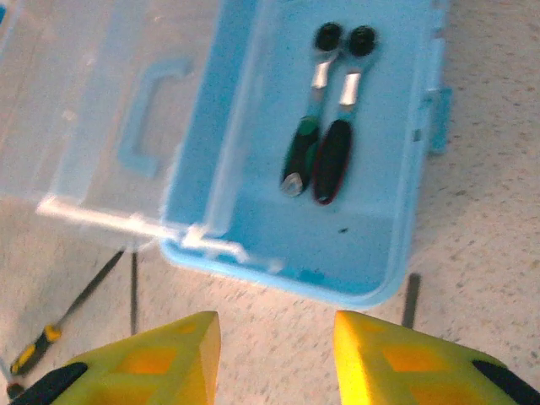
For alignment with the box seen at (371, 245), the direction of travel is right.
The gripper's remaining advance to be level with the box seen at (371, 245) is 13 centimeters.
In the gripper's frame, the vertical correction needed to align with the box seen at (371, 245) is 6 centimeters down.
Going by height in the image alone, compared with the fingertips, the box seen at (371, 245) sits higher.
